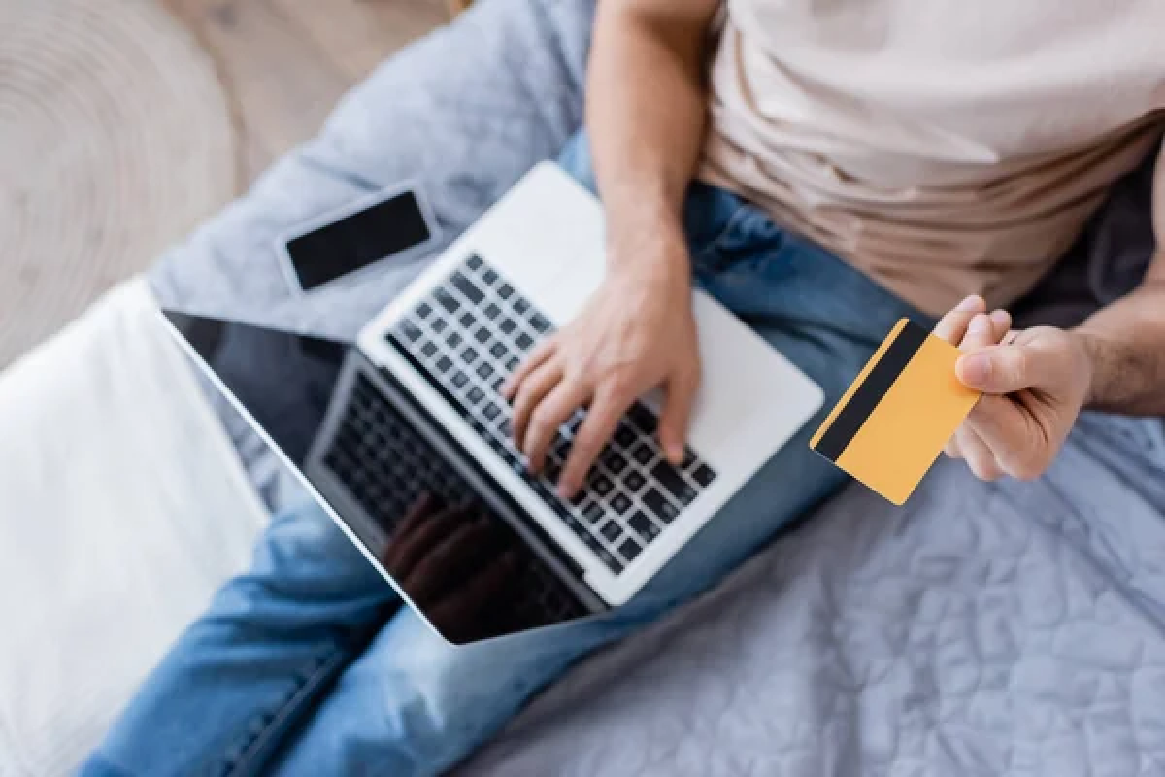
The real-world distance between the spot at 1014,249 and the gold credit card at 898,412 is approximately 28.2 centimeters.
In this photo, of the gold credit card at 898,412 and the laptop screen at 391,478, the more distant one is the laptop screen.
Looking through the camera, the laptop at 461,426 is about 102.3 centimeters away.
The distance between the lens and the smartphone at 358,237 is 113.4 centimeters.
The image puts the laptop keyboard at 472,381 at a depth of 103.2 centimeters.
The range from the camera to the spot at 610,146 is 104.6 centimeters.
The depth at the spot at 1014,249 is 99.3 centimeters.
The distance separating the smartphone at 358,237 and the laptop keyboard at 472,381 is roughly 17.3 centimeters.
